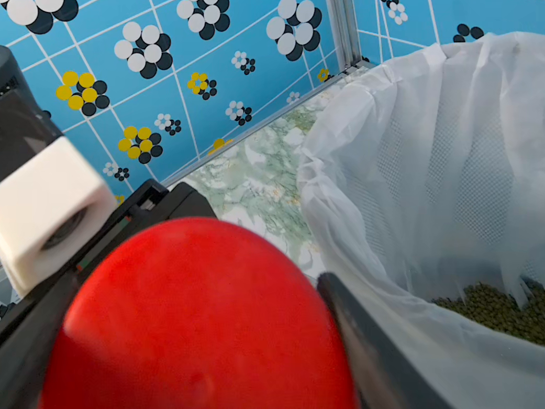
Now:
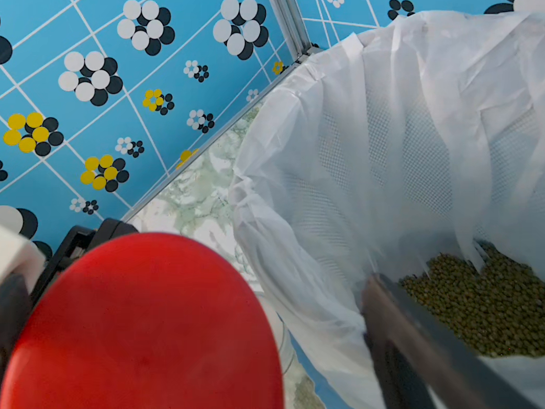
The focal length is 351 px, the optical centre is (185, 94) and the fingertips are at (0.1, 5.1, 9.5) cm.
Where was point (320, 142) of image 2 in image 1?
[381, 146]
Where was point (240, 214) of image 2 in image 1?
[310, 191]
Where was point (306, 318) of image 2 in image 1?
[380, 290]
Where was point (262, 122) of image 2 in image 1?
[331, 113]
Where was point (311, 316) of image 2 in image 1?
[386, 290]
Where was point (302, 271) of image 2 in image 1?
[369, 254]
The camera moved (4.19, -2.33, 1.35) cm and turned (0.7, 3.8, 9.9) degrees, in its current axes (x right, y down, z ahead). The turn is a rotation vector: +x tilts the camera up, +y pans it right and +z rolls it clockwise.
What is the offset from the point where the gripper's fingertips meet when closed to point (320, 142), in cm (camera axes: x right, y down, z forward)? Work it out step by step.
Same point in image 1: (381, 146)
Lens distortion: small
Corrected for the turn = (381, 146) rotated by (-0.7, -3.8, -9.9) degrees = (358, 117)
Parallax in x = 358 - 320 = 38 px
Pixels from centre = 358 - 185 = 173 px
Depth = (focal length · move right - pixels from centre · move ahead) / parallax = (351 · 4.19 - 173 · 1.35) / 38 = (1470.69 - 233.55) / 38 = 1237.14 / 38 = 32.6 cm
Right of the camera ≈ 12.4 cm
Down from the camera ≈ 4.2 cm
Offset = (right, down, depth) - fingertips = (12.4, 4.2, 32.6) - (0.1, 5.1, 9.5) = (12.3, -0.9, 23.1) cm
Would closing now pinch that exact spot? no
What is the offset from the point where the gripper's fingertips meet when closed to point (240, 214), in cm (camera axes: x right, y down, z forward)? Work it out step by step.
Same point in image 1: (310, 191)
Lens distortion: small
Corrected for the turn = (310, 191) rotated by (-0.7, -3.8, -9.9) degrees = (300, 173)
Parallax in x = 300 - 240 = 60 px
Pixels from centre = 300 - 185 = 115 px
Depth = (focal length · move right - pixels from centre · move ahead) / parallax = (351 · 4.19 - 115 · 1.35) / 60 = (1470.69 - 155.25) / 60 = 1315.44 / 60 = 21.9 cm
Right of the camera ≈ 3.4 cm
Down from the camera ≈ 7.1 cm
Offset = (right, down, depth) - fingertips = (3.4, 7.1, 21.9) - (0.1, 5.1, 9.5) = (3.3, 2.0, 12.4) cm
Would closing now pinch that exact spot? no
